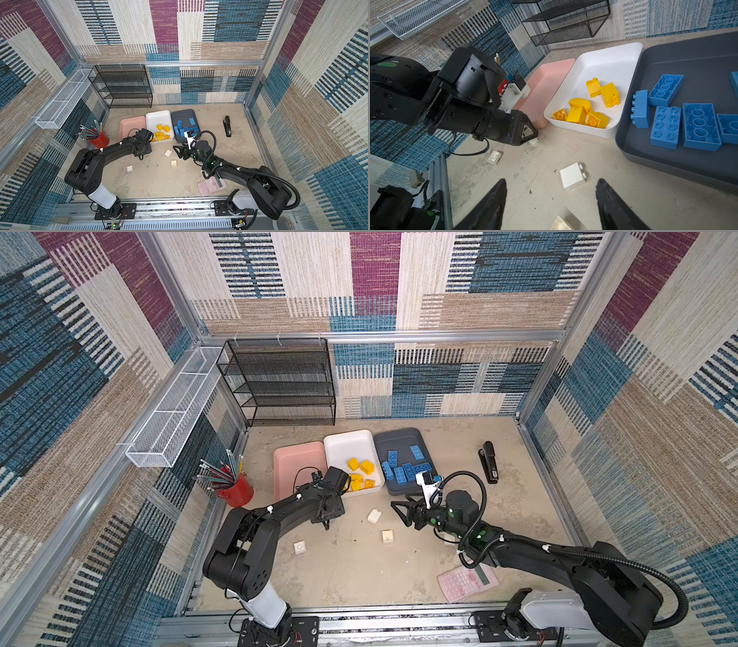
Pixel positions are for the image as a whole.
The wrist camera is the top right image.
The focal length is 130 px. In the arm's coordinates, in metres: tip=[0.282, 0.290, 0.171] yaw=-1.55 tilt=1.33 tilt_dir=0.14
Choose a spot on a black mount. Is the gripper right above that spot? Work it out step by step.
Black mount: pixel (441, 214)
Spot straight below the gripper: (598, 226)
Offset right in the picture ≈ -0.403 m
Offset up in the picture ≈ 0.054 m
Picture right, in the arm's axes = (cos(yaw), sin(yaw)) = (cos(-1.55), sin(-1.55)) = (0.021, -1.000)
Picture up, in the arm's axes = (-sin(yaw), cos(yaw)) = (1.000, 0.021)
Move = offset right · picture right + offset up · picture up = -0.403 · (0.021, -1.000) + 0.054 · (1.000, 0.021) = (0.046, 0.404) m
New position = tip + move = (0.282, 0.290) + (0.046, 0.404) = (0.328, 0.694) m
Length of the move = √(0.046² + 0.404²) = 0.407 m
Lined up (within 0.02 m)? 0.407 ≥ 0.02, so no
